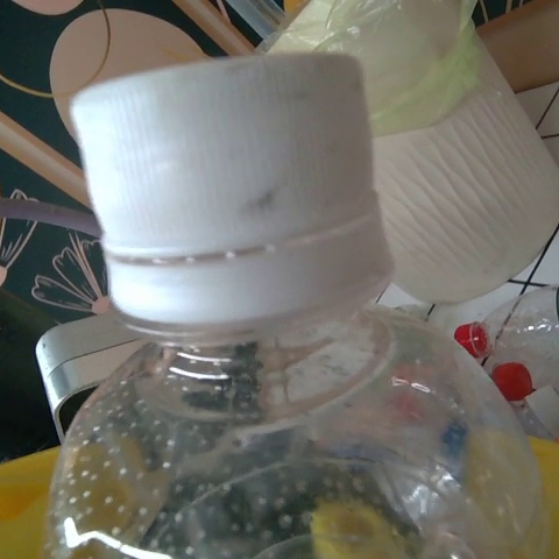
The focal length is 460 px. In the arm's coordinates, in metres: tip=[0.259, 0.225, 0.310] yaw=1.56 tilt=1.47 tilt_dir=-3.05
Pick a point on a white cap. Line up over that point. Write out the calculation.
White cap: pixel (228, 165)
Spot straight below the gripper: (302, 454)
Gap right in the picture ≈ 0.035 m (measured in the arm's xy plane; from this camera angle, the point appears left of the landing spot)
Gap up in the picture ≈ 0.002 m
Picture right, in the arm's axes = (cos(yaw), sin(yaw)) = (cos(1.56), sin(1.56)) = (0.011, 1.000)
Picture up, in the arm's axes = (-sin(yaw), cos(yaw)) = (-1.000, 0.011)
Move = gap right × picture right + gap up × picture up = 0.035 × (0.011, 1.000) + 0.002 × (-1.000, 0.011) = (-0.002, 0.035) m
Target = tip + move = (0.259, 0.225) + (-0.002, 0.035) = (0.257, 0.260) m
Distance to move = √((-0.002)² + 0.035²) = 0.035 m
Already lined up (within 0.02 m)? 0.035 ≥ 0.02, so no
